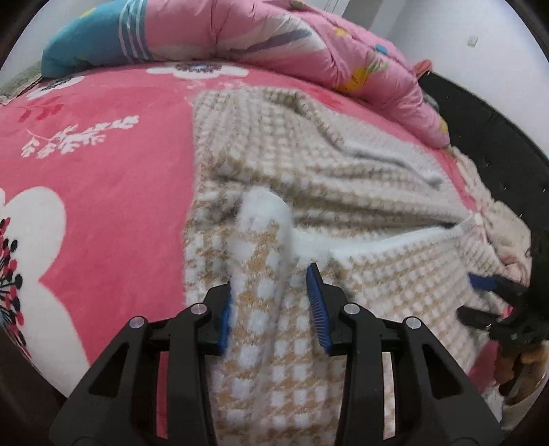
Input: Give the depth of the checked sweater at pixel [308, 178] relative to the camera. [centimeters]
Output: 14.6 centimeters
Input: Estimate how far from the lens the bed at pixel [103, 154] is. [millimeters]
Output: 138 millimeters
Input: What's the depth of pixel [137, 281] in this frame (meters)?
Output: 0.096 meters
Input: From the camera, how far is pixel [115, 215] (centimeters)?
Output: 11.3 centimeters
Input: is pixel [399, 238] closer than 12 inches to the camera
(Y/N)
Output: Y
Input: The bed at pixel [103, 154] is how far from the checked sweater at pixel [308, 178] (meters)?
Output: 0.184 meters
